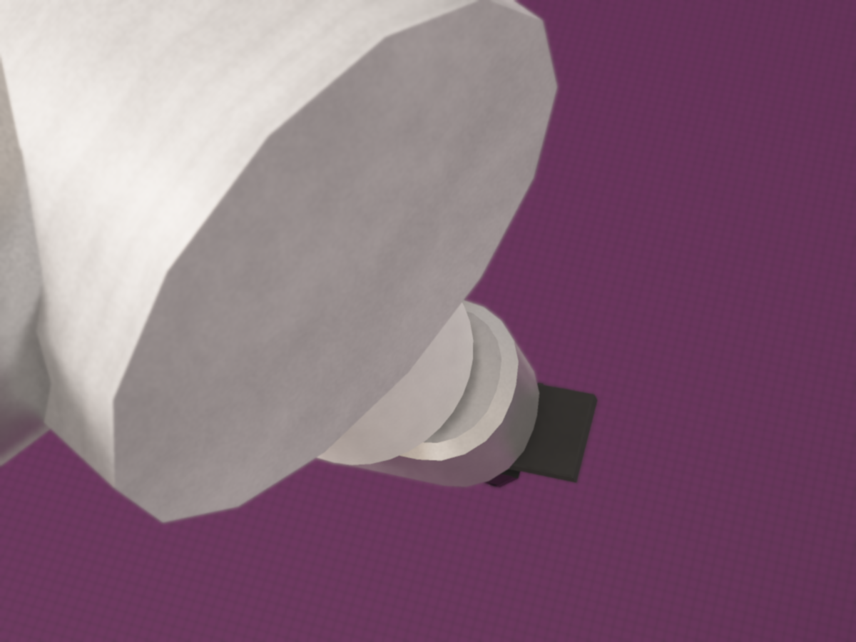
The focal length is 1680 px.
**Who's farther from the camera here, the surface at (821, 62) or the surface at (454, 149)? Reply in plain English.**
The surface at (821, 62) is the farther one.

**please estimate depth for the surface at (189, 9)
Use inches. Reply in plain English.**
Estimated at 9.2 in.

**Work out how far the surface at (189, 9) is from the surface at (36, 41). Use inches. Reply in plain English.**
Approximately 0.9 in.

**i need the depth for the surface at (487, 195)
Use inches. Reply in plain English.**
It's 11.5 in away.

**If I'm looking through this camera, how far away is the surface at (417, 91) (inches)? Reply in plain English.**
Depth: 9.7 in.

